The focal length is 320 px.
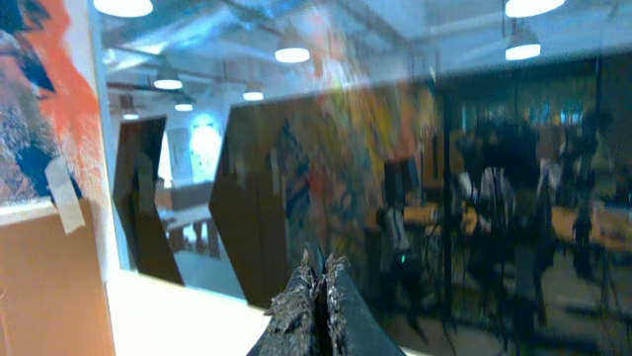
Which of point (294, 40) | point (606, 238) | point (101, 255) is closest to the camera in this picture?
point (606, 238)

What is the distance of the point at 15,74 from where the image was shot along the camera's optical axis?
2.576 feet

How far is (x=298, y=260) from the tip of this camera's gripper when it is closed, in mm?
547

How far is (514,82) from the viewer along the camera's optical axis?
0.412 metres

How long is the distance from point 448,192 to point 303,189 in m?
0.252

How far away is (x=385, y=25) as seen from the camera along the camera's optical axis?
0.484 metres

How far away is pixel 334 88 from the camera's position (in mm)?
538

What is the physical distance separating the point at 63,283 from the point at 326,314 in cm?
106.7

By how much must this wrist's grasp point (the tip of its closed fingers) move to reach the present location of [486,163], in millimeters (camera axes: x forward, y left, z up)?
(345, -239, 52)

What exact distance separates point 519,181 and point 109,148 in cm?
100.9

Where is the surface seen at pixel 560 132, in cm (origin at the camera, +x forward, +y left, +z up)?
(39.4, -30.7, 5.5)

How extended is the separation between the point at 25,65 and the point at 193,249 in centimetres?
63.1

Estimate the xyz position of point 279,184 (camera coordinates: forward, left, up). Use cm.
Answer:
(62.3, 6.4, -1.6)

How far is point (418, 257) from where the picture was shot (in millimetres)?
506

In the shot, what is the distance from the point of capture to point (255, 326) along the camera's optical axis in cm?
64.4

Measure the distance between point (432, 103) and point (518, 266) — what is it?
25.6 centimetres

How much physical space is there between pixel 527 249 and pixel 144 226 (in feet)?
2.894

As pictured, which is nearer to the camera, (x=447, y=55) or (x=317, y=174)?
(x=447, y=55)

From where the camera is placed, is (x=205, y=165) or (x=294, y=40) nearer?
(x=294, y=40)

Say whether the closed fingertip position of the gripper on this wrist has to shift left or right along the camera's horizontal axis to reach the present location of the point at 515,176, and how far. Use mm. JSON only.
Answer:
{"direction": "right", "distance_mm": 270}

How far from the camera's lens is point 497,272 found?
0.451 metres

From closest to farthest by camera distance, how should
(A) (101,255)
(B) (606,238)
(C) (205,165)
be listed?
(B) (606,238) < (C) (205,165) < (A) (101,255)

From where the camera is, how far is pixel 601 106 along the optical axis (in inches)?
14.64

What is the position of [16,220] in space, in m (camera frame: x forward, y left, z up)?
(0.782, 0.732, -0.108)

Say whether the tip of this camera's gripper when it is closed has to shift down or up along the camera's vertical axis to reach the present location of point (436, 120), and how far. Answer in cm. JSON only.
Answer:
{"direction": "up", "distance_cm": 11.6}

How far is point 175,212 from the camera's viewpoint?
0.802 m
